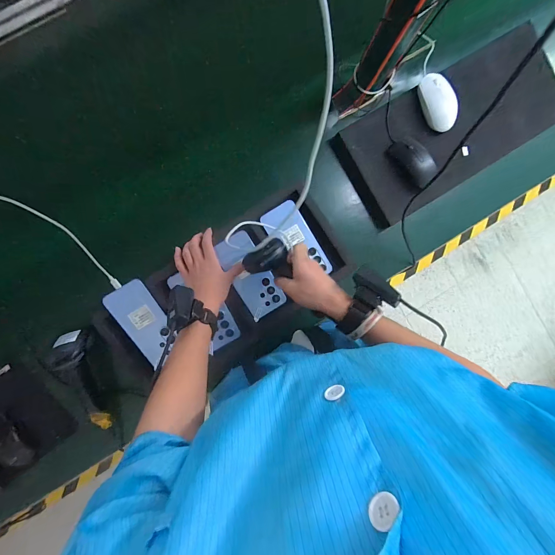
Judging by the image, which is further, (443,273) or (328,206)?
(443,273)

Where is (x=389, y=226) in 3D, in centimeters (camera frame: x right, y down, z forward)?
(23.4, -10.6, 60.2)

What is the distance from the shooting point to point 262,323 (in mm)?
586

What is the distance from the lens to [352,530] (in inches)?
7.20

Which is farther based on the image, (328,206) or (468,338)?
(468,338)

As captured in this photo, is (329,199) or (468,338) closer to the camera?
(329,199)

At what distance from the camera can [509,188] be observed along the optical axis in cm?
64.0

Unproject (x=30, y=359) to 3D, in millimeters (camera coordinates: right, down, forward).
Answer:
(-468, 154, 547)

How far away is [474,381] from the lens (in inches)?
10.93

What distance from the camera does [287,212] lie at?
0.57 meters

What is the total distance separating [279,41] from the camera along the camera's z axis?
1.697ft

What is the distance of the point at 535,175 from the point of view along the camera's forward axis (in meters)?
0.63

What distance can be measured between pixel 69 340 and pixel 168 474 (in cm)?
39.9

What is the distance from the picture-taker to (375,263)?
674 millimetres

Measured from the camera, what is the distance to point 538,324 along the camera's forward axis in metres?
1.39

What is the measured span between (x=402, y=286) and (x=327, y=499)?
1.27m

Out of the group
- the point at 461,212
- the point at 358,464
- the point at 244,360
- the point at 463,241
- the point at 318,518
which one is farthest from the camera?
the point at 463,241

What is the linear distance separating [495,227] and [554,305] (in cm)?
47.0

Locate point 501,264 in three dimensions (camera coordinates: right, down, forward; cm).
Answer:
(105.2, -6.3, 135.5)

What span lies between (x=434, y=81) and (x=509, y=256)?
115.3cm

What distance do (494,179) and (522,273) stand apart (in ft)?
3.37

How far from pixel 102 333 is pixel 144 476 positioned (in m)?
0.39

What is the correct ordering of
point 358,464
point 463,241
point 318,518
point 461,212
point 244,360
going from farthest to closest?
1. point 463,241
2. point 461,212
3. point 244,360
4. point 358,464
5. point 318,518
